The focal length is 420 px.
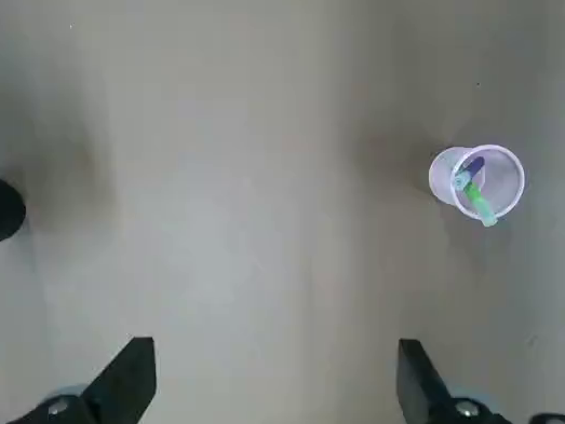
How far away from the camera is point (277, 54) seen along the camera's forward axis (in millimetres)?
559

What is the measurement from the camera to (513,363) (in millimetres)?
629

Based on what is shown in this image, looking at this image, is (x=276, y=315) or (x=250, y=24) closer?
(x=250, y=24)

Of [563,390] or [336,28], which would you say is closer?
[336,28]

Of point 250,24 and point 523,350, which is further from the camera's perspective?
point 523,350

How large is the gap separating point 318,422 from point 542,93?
0.588m

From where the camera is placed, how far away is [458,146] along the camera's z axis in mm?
576

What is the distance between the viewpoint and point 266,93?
0.569 m

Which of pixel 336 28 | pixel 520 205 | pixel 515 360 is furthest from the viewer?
pixel 515 360

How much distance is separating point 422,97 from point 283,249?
0.945 feet

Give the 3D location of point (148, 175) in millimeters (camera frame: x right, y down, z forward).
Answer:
(-186, -51, 591)

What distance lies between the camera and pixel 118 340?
634 millimetres

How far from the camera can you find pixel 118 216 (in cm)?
60.2

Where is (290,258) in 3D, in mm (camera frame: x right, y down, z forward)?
(12, 67, 608)

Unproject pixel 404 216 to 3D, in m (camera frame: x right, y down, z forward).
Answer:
(0.176, 0.006, 0.595)

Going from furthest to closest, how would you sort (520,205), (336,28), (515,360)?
(515,360) → (520,205) → (336,28)

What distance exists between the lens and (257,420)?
65.2 centimetres

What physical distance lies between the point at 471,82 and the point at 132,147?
0.475m

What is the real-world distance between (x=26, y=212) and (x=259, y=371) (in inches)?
16.10

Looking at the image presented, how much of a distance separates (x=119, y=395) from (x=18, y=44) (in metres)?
0.605

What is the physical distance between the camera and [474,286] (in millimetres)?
610

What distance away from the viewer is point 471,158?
0.519 meters

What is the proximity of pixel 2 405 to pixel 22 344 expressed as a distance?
0.105 meters
